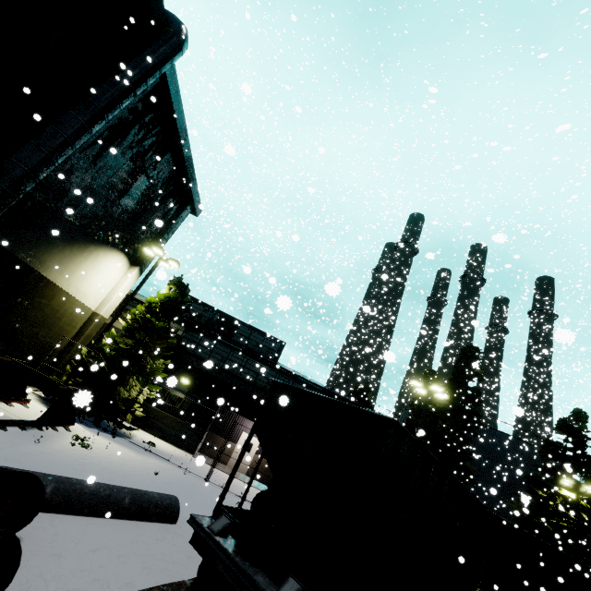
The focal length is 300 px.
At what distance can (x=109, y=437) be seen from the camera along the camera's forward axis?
47.3 feet

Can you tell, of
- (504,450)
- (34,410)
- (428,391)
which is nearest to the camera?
(34,410)

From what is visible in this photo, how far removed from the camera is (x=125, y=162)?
1524 cm

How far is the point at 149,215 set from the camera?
1931 centimetres

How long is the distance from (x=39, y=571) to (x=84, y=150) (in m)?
14.2

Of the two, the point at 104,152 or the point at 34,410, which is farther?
the point at 104,152

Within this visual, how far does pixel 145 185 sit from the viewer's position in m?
17.8

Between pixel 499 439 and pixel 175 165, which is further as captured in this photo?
pixel 499 439

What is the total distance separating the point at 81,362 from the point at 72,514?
11.7 metres

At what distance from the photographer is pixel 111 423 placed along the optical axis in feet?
56.9

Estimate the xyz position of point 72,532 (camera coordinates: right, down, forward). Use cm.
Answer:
(-473, 503, 627)

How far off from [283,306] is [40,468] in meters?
9.84

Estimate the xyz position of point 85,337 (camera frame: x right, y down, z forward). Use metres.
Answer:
(-12.85, 2.57, 18.08)

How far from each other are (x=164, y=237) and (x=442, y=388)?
69.8 feet

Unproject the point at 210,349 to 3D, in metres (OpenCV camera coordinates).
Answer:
(-6.47, 4.09, 22.39)

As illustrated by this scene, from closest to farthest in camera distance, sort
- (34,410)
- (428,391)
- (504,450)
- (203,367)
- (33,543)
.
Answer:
(33,543)
(34,410)
(428,391)
(203,367)
(504,450)

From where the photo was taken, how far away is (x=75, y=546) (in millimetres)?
5898

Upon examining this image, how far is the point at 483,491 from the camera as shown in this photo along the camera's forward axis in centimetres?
2962

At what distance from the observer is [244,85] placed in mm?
4340

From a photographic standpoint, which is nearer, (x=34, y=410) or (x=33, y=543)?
(x=33, y=543)

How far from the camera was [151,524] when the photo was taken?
8.22 m

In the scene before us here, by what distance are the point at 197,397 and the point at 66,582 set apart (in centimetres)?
1654

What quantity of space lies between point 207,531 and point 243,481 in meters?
16.2
